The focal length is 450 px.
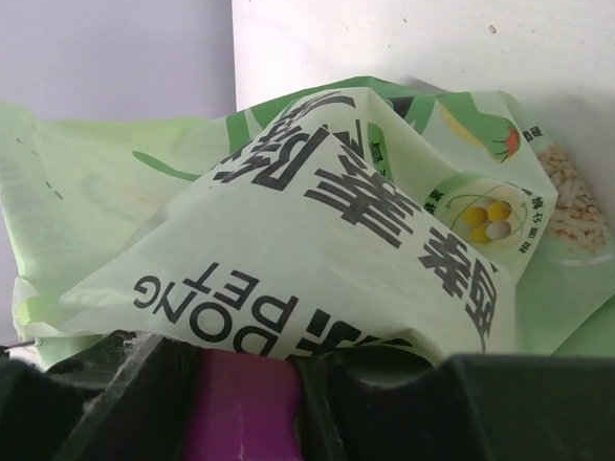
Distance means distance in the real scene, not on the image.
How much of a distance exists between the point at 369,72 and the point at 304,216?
0.772 feet

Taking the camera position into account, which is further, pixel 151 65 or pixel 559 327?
pixel 151 65

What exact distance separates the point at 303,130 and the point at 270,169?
14 millimetres

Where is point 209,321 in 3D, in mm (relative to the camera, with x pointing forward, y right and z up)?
(82, -18, -17)

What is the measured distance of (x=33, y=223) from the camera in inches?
5.32

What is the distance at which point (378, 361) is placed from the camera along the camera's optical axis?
80mm

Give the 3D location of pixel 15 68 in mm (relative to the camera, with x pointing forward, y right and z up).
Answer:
(534, -375, 209)

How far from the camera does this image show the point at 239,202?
9.3 centimetres

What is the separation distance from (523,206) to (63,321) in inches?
5.64

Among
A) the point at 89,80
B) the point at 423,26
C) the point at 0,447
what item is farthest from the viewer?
the point at 89,80

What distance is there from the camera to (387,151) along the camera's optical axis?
146mm

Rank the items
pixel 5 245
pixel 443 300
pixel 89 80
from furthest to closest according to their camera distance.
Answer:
pixel 5 245, pixel 89 80, pixel 443 300

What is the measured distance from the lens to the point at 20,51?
1.728 ft

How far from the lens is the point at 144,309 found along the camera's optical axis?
0.280 feet

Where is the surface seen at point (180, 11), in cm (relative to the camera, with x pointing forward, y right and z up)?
(58.2, -17.0, 29.3)

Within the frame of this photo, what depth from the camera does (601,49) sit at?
0.164 m

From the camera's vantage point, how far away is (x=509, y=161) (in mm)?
174

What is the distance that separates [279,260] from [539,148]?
14.3 centimetres

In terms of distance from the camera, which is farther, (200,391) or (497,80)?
(497,80)

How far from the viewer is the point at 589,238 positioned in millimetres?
176

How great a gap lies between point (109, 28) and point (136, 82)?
0.077m

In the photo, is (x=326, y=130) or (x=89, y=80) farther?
(x=89, y=80)

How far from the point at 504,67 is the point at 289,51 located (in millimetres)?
251
